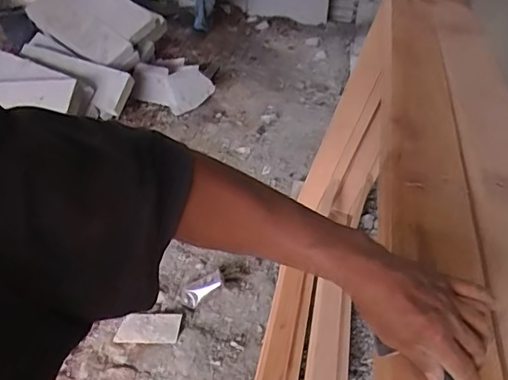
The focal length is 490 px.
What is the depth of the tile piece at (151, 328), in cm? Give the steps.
Opposite edges: (118, 328), (179, 328)
Actual span ≈ 19.8 cm
Apparent span = 179 - 118 = 61 px
Depth = focal length · actual span / apparent span = 490 · 19.8 / 61 = 159.0 cm
